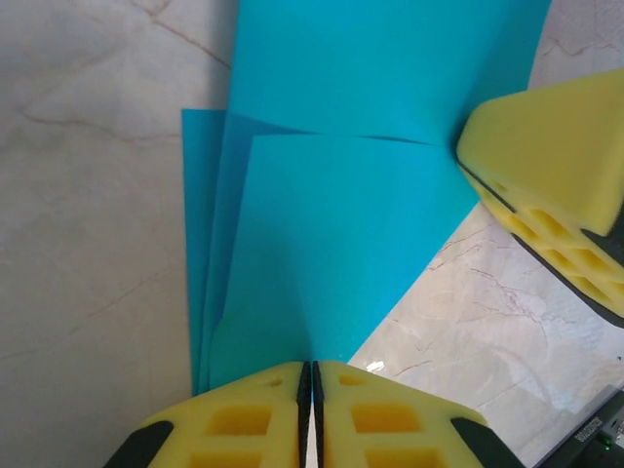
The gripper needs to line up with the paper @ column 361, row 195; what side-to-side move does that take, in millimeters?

12 millimeters to the right.

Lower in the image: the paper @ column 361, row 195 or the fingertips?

In the image, the fingertips appear lower than the paper @ column 361, row 195.

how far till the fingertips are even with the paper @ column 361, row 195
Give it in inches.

Still 0.5 inches.

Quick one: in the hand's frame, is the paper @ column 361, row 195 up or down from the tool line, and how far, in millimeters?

Move the gripper 43 millimeters up.

